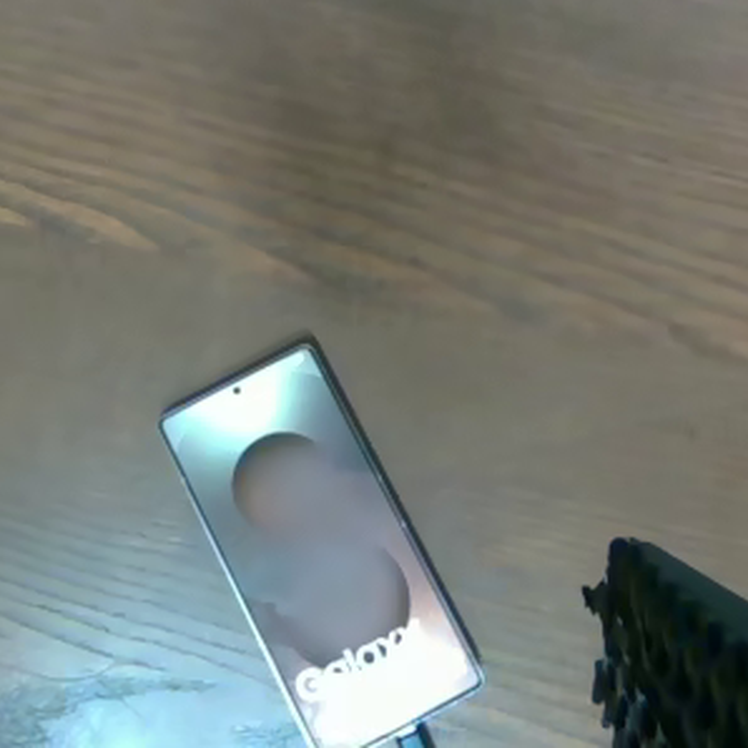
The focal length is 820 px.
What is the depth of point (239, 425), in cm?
36.1
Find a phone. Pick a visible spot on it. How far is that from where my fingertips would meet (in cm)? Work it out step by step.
Where the fingertips would meet: at (263, 585), depth ≈ 9.5 cm
Phone: at (317, 548), depth ≈ 35.4 cm
Ahead = object depth - fingertip depth = 35.4 - 9.5 = 25.9 cm
Right of the fingertips ≈ 2.1 cm
Down from the fingertips ≈ 7.5 cm
Distance = sqrt(ahead^2 + right^2 + down^2) = sqrt(25.9^2 + 2.1^2 + 7.5^2) = 27.0 cm
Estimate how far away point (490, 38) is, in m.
0.41
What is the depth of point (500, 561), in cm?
35.9
